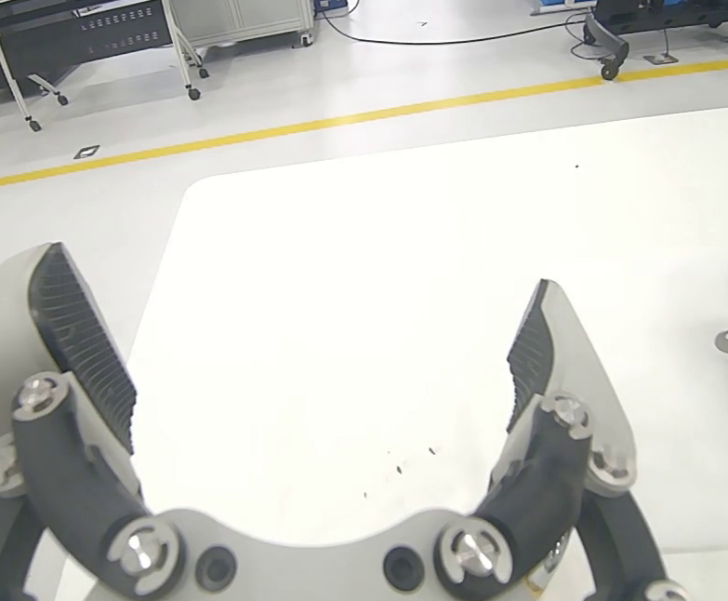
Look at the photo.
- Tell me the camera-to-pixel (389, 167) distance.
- about 0.48 metres
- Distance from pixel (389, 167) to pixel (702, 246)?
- about 0.29 metres
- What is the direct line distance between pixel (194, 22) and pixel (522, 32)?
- about 2.11 metres
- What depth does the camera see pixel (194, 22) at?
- about 2.73 metres
